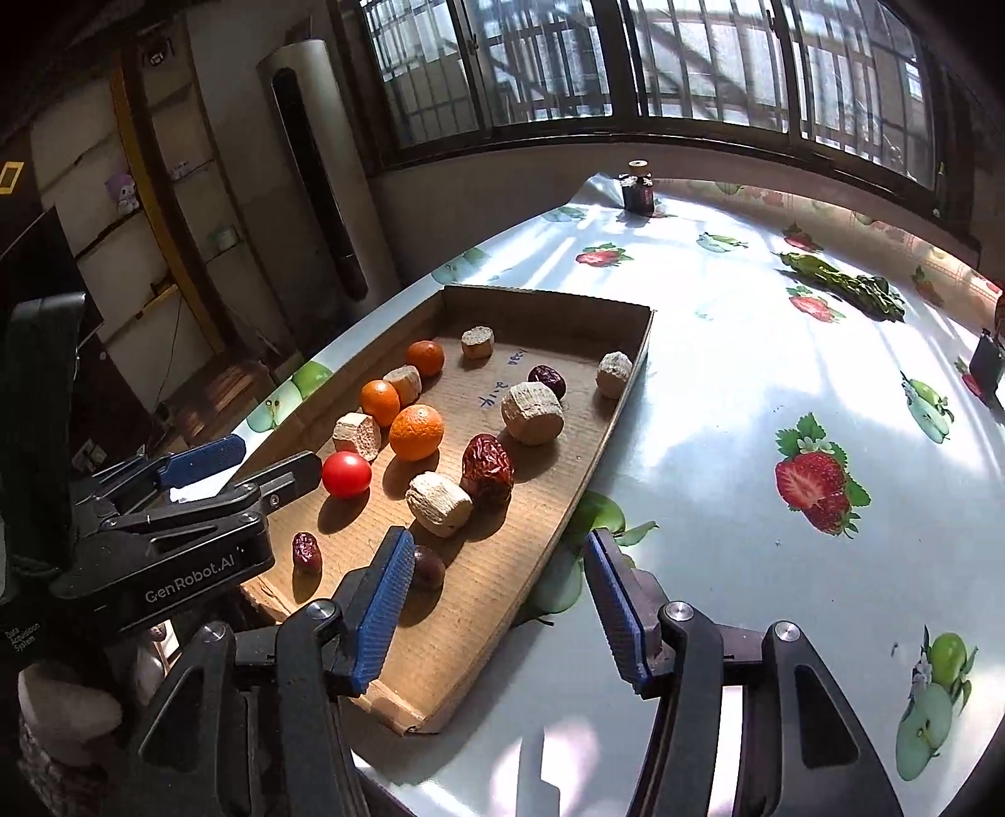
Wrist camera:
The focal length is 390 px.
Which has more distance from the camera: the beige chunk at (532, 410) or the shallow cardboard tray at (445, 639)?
The beige chunk.
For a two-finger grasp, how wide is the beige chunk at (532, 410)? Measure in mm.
33 mm.
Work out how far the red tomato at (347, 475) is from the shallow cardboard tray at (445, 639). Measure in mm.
111 mm.
